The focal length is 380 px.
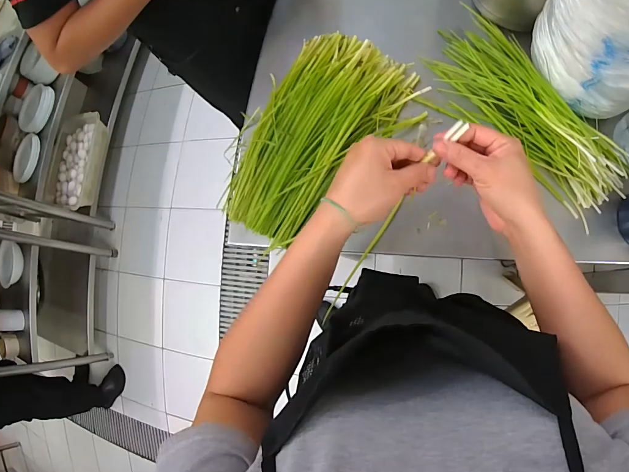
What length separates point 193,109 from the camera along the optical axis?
1611 millimetres

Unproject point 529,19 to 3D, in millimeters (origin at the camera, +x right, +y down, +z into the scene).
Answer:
(271, -298, 384)

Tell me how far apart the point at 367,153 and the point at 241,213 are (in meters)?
0.22

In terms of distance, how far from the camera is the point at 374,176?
0.31 meters

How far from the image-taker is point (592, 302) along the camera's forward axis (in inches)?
10.63

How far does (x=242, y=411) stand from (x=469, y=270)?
43.50 inches

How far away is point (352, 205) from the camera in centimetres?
31.3

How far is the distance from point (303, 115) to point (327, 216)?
0.635ft

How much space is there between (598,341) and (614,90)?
0.26 meters

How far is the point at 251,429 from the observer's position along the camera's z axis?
0.28 meters

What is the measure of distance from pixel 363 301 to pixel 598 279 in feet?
1.57

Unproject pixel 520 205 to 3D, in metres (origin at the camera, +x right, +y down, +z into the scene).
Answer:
(0.175, -0.027, 0.287)

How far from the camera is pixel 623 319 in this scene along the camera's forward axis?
3.470ft

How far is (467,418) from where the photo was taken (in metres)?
0.20

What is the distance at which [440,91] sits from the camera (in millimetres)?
451

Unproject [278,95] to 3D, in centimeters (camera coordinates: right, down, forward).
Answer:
(-5.4, -18.4, 47.6)

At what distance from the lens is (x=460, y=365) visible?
273 mm

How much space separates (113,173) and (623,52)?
2.06m
